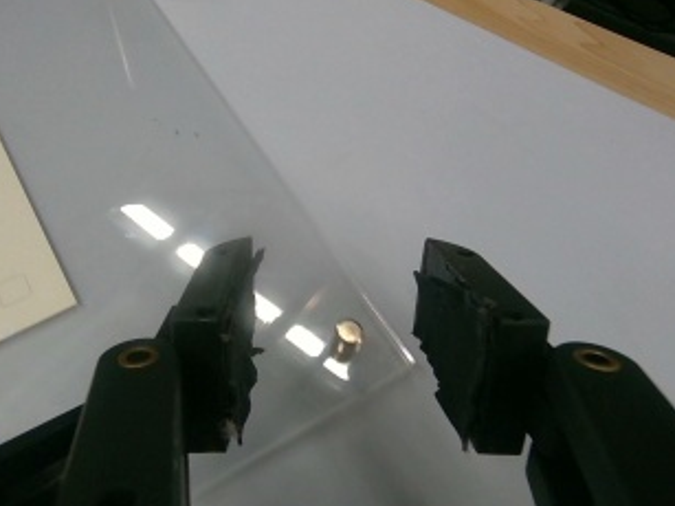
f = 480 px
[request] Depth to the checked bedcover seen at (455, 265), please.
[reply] I'd need a view that shows the checked bedcover, and this one doesn't.
[request] How far away from the viewer does the sheet seen at (187, 157) sit?
[reply] Approx. 18 centimetres.
[request] Where along the depth axis is the brass-coloured post, counting from the camera?
[reply] Approx. 13 centimetres.
